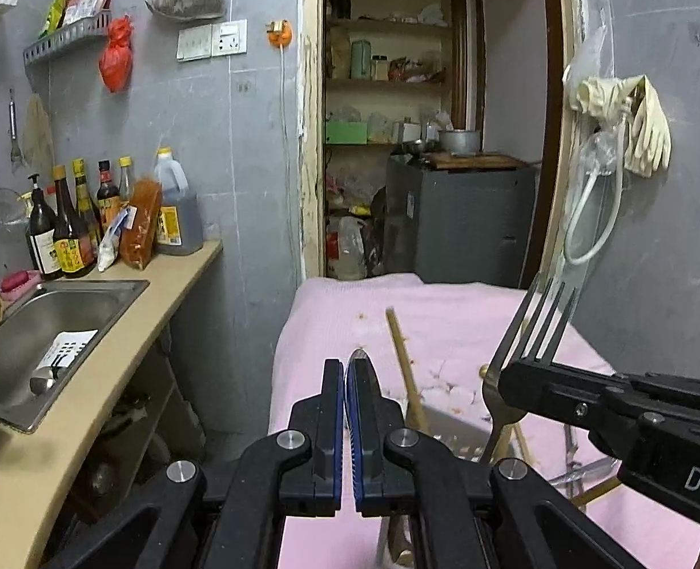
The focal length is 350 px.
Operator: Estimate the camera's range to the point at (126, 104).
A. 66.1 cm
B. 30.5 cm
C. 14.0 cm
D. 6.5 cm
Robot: A. 66.1 cm
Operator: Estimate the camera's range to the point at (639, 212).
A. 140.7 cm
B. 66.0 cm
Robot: B. 66.0 cm
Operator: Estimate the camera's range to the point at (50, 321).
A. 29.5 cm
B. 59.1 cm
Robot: B. 59.1 cm
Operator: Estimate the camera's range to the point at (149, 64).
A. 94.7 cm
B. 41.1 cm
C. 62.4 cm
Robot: C. 62.4 cm
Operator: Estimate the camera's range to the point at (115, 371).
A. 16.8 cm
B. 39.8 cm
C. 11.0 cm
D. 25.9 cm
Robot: B. 39.8 cm
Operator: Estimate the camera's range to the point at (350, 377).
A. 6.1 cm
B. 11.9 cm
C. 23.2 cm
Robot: B. 11.9 cm
